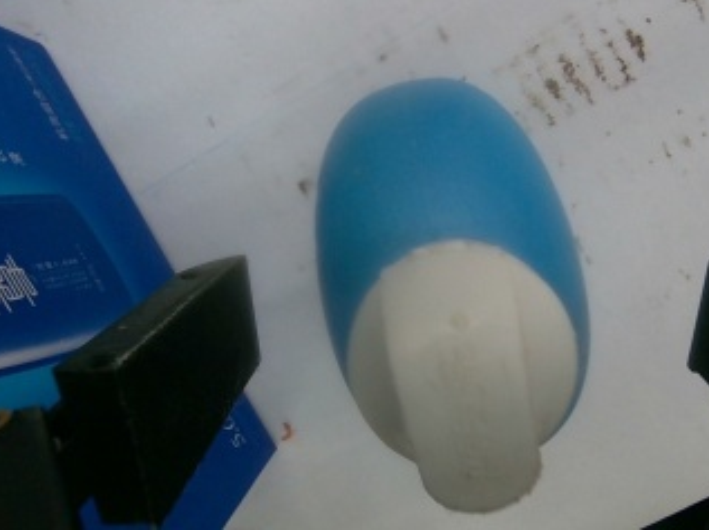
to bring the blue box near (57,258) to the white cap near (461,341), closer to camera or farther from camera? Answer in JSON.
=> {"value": "closer"}
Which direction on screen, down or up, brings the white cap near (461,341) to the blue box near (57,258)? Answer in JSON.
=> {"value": "up"}
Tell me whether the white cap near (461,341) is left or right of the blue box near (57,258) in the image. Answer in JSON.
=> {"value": "right"}
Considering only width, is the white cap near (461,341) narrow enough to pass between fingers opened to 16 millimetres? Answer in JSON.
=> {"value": false}
